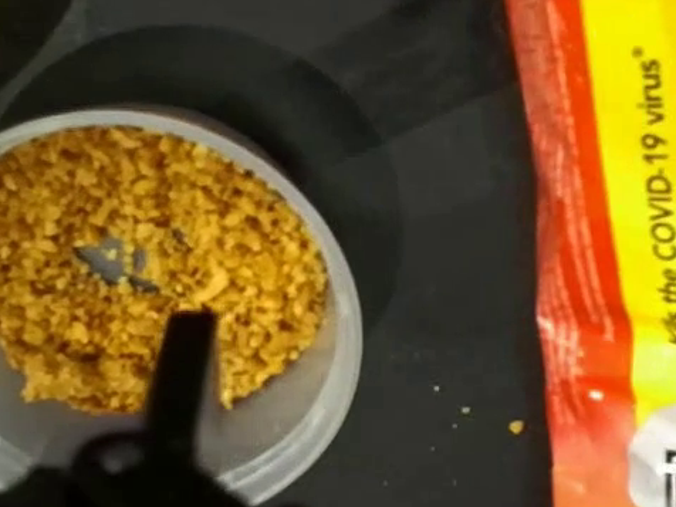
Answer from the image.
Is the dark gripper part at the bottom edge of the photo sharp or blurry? Blurry
From the camera, how far is the orange-brown crumbs at pixel (244,254)? Roughly is fine. Tell me briefly. Somewhere near 27 cm.
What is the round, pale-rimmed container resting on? A dark, flat surface
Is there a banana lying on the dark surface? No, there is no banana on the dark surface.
Next, the distance between the point at (71,171) and the orange-brown crumbs at pixel (244,254). Roughly is fine. Tell me briefly. About 5 cm.
